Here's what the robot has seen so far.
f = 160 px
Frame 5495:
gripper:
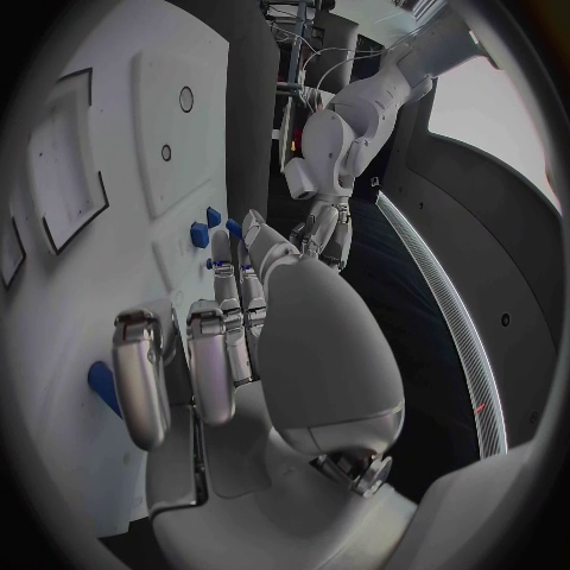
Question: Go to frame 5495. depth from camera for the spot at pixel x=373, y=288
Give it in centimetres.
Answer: 109.3 cm

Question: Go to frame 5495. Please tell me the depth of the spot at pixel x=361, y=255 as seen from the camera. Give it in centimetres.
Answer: 133.4 cm

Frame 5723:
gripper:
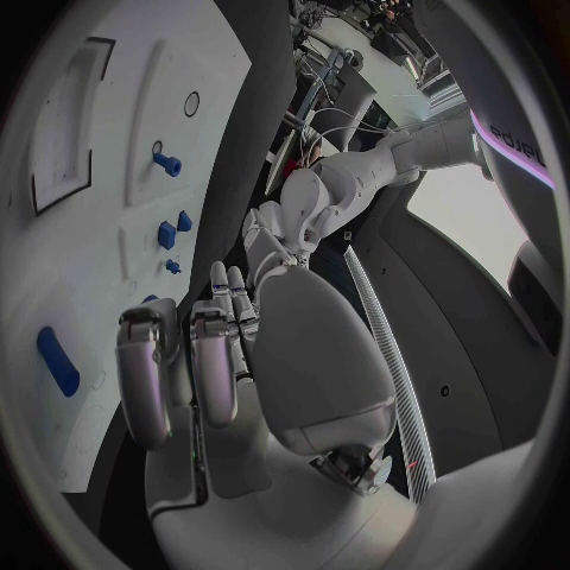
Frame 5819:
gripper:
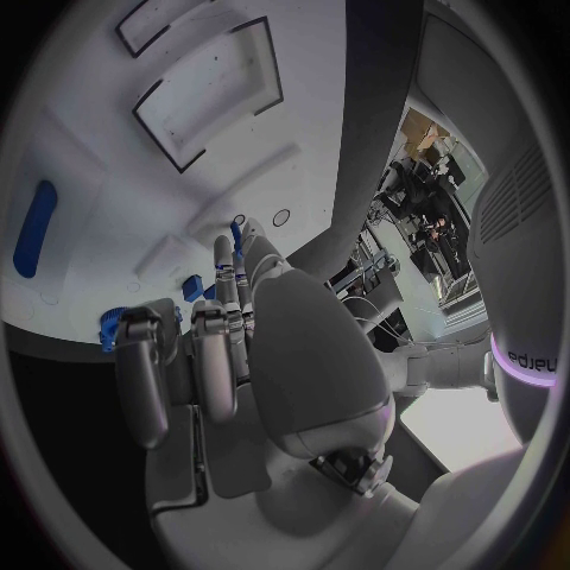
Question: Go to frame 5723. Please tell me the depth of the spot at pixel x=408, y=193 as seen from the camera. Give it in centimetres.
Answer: 159.1 cm

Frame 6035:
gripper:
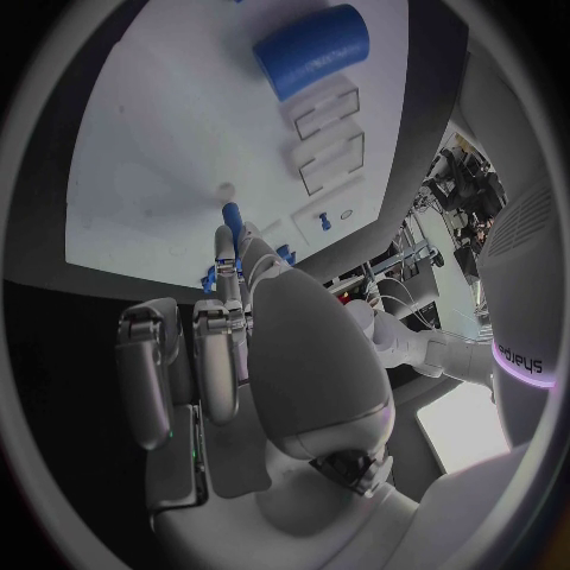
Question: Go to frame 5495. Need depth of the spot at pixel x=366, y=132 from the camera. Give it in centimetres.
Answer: 18.1 cm

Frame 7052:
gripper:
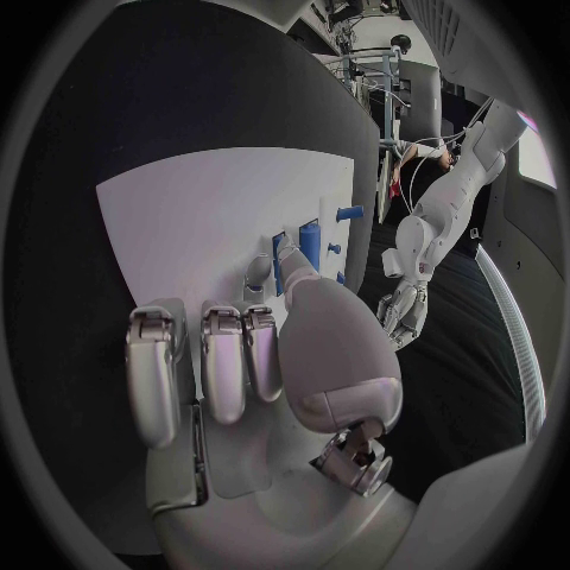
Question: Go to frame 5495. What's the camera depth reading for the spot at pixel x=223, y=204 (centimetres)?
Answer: 23.7 cm

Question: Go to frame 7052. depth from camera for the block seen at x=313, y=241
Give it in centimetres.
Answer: 16.5 cm

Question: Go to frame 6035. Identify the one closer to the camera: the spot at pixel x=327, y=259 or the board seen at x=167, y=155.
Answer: the board seen at x=167, y=155

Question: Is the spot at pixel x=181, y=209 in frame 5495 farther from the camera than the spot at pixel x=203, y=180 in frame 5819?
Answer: yes

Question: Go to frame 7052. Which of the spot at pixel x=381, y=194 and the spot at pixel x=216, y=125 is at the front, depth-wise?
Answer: the spot at pixel x=216, y=125

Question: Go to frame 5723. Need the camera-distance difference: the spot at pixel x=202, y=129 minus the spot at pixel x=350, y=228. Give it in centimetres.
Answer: -253.9 cm

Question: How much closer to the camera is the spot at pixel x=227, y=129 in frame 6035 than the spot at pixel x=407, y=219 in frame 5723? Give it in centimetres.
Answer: 149.3 cm

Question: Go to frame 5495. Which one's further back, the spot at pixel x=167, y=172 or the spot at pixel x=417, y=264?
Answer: the spot at pixel x=417, y=264

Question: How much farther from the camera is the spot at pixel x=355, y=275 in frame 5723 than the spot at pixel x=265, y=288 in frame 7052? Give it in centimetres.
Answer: 226.7 cm

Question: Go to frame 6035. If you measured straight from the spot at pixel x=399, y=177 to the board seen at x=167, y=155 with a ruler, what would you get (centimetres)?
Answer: 30.9 cm

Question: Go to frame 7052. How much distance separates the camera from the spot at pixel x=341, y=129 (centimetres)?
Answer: 22.5 cm

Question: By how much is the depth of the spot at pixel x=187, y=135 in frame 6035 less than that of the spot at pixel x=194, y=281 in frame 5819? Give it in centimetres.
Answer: 7.8 cm

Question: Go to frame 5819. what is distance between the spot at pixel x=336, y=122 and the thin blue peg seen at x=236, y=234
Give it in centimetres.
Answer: 12.0 cm

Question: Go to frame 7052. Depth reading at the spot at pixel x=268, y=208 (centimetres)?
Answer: 14.4 cm

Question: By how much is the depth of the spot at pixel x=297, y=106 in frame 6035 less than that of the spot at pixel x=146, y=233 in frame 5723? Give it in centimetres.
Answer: 4.2 cm

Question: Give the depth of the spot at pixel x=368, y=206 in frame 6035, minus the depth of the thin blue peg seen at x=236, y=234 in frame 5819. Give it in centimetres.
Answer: 10.9 cm

